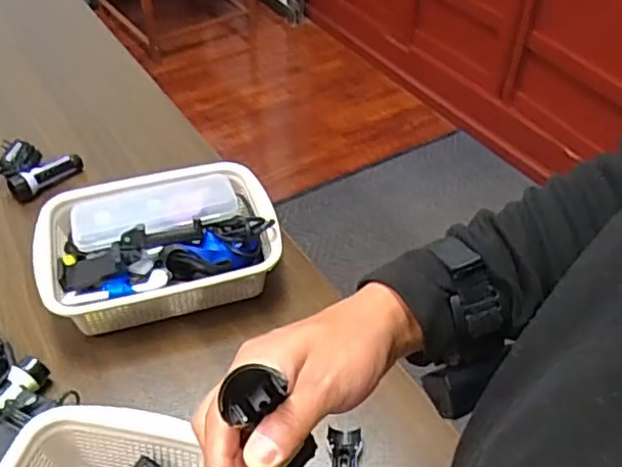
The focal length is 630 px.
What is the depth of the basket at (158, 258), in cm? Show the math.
Edges: (33, 274), (280, 225)
Actual size: about 29.8 cm
Size in pixels = sqrt((280 - 33)^2 + (274 - 225)^2) = 252 px
Depth = focal length * actual size / size in pixels = 630 * 29.8 / 252 = 74.5 cm
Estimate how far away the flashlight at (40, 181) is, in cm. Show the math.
Edges: (11, 192), (83, 161)
Actual size: about 11.1 cm
Size in pixels = sqrt((83 - 11)^2 + (192 - 161)^2) = 78 px
Depth = focal length * actual size / size in pixels = 630 * 11.1 / 78 = 89.7 cm
